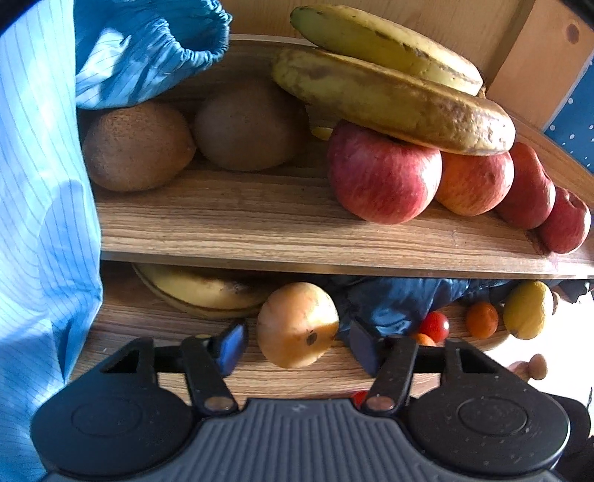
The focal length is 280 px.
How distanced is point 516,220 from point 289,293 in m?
0.18

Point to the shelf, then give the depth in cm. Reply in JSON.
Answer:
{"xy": [259, 230], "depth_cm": 13.5}

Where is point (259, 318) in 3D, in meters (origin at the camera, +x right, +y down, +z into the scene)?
(-0.022, 0.034, 0.146)

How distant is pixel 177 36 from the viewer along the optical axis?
8.3cm

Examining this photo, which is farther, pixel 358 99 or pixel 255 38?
pixel 255 38

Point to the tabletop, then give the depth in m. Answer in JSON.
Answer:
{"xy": [148, 318], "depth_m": 0.163}

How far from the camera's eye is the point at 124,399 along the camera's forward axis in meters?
0.05

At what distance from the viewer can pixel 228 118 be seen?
0.12 metres

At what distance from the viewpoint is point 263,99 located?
118mm

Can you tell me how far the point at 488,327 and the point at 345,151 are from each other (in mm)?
185

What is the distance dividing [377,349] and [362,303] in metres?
0.07

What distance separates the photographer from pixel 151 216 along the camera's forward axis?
128 mm

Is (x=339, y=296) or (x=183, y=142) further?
(x=339, y=296)

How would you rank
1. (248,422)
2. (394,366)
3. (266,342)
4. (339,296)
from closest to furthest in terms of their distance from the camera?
(248,422), (394,366), (266,342), (339,296)

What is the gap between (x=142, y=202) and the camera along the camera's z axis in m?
0.13

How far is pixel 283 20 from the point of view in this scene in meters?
0.11

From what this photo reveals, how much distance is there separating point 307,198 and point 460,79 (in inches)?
4.21

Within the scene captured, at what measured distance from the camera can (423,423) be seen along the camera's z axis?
49 mm

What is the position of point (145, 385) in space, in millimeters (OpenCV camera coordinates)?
(-42, 35, 61)

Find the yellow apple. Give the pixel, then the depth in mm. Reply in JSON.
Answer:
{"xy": [297, 324], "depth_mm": 140}
